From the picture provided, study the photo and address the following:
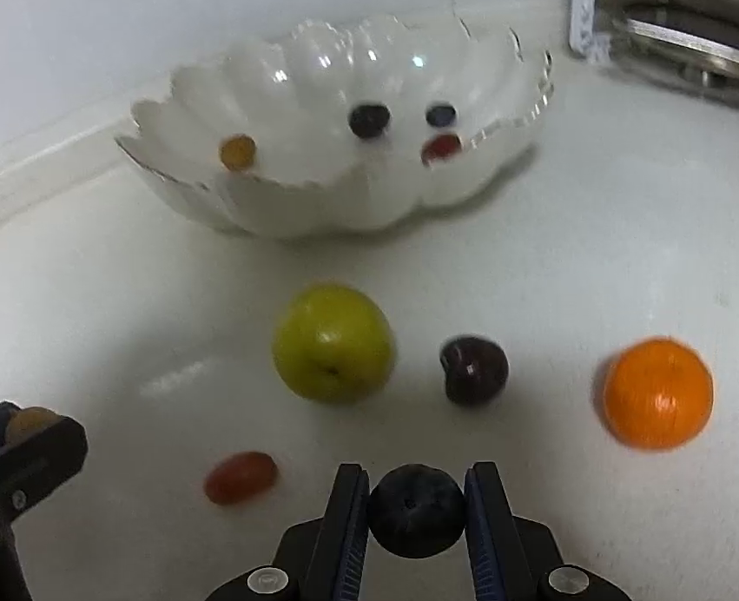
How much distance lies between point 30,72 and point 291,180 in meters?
0.27

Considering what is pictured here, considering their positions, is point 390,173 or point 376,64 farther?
point 376,64

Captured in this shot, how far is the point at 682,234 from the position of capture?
0.28 meters

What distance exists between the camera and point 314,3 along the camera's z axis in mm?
431

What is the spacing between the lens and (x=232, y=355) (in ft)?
0.83

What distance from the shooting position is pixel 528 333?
0.24 m

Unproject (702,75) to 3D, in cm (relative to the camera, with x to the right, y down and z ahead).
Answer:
(34.2, -24.4, 44.7)

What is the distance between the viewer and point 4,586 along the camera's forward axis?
0.07 meters

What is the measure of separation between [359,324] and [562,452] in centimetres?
9.3

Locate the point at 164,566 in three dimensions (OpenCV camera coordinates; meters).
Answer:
(-0.081, 0.100, 0.178)

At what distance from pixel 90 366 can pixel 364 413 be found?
155 mm

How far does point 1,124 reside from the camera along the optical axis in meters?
0.38

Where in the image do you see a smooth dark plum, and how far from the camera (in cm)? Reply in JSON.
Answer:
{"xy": [415, 510], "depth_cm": 10.3}

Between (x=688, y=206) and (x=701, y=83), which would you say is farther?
(x=701, y=83)

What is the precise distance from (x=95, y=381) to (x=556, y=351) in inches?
9.04

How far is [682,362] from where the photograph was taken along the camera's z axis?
0.17 m

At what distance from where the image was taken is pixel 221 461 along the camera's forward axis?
210mm
